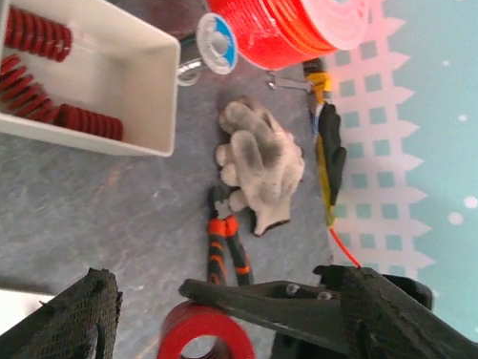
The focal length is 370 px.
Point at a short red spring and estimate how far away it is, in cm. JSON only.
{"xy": [72, 117], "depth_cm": 29.9}
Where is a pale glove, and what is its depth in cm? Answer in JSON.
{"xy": [261, 160], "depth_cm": 47.3}
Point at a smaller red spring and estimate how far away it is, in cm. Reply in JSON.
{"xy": [32, 33], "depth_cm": 28.3}
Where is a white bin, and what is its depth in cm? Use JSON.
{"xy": [117, 73], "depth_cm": 36.5}
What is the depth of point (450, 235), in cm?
65.3
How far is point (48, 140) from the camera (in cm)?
30.2
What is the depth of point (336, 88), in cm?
72.7
